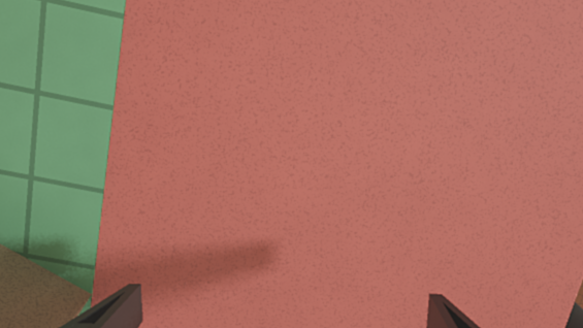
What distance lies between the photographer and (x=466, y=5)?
0.191 meters

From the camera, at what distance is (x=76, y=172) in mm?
209

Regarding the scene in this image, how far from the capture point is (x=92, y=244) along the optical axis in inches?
8.60

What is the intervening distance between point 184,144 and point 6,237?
0.322 feet

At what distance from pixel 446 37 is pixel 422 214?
8.4cm

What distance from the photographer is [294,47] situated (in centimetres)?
19.6

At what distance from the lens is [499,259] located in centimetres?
22.3

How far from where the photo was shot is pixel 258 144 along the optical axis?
0.680ft

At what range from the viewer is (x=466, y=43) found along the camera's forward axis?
0.195 metres

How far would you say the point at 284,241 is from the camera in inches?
8.66

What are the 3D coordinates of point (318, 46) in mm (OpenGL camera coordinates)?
(12, 52, -196)

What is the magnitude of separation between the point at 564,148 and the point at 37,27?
0.245 m

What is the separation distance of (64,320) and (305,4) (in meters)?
0.176

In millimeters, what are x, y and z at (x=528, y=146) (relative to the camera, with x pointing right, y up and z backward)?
(113, 8, -208)

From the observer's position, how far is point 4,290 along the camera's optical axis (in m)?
0.197

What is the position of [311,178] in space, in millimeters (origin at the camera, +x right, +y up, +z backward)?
(9, -7, -212)
